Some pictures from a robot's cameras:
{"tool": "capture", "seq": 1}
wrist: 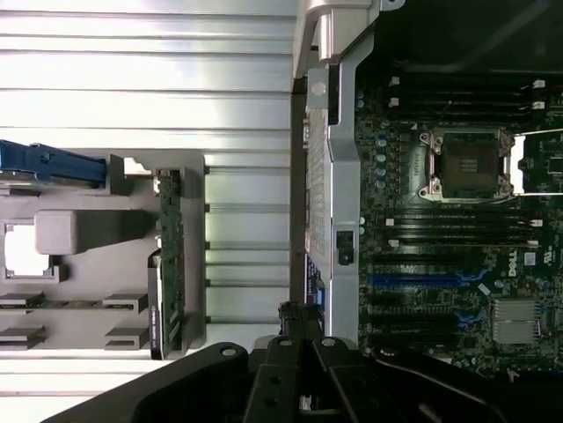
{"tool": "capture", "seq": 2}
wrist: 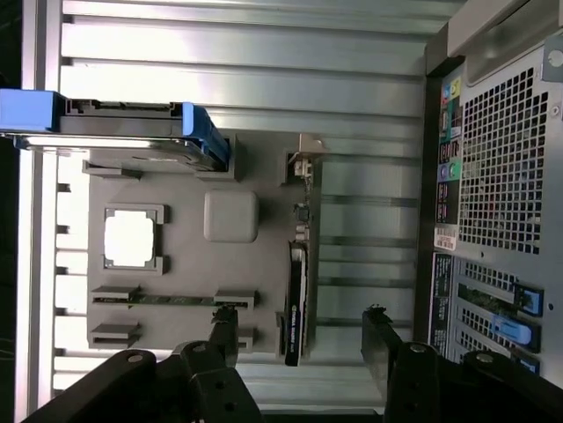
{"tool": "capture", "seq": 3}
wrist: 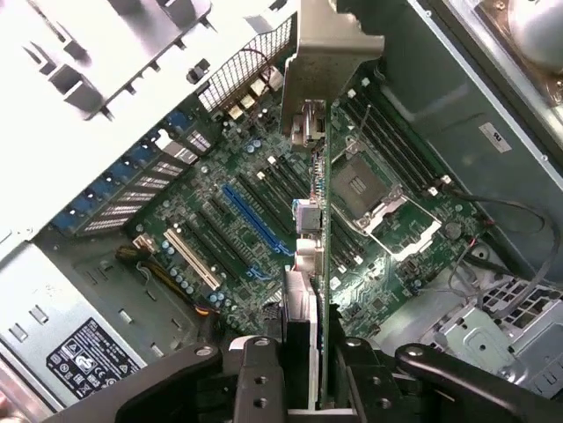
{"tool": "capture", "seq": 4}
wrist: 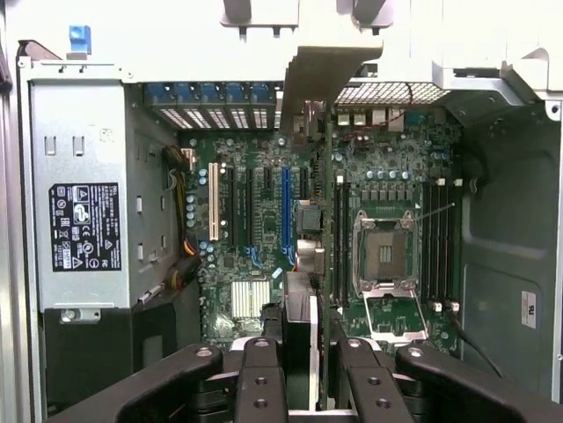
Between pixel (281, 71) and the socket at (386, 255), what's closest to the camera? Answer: pixel (281, 71)
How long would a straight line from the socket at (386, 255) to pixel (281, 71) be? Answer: about 24.9 cm
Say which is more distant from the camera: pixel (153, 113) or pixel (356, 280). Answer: pixel (356, 280)
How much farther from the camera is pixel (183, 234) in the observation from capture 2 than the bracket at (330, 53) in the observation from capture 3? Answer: 22.9 cm
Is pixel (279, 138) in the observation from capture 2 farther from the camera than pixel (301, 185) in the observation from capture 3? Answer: no
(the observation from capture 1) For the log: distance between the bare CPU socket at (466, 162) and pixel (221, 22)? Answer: about 29.0 cm
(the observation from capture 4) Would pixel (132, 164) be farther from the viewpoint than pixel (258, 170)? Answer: no
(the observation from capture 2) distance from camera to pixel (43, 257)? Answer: about 33.2 cm
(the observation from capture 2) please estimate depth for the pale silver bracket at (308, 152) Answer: about 20.8 cm
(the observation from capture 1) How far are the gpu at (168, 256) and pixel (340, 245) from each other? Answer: about 16.2 cm
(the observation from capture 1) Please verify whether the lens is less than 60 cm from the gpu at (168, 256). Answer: yes
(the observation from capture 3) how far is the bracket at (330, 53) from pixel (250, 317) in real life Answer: about 35.1 cm
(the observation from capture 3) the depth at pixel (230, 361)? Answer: about 10.6 cm
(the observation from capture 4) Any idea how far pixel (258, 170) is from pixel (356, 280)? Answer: about 17.1 cm
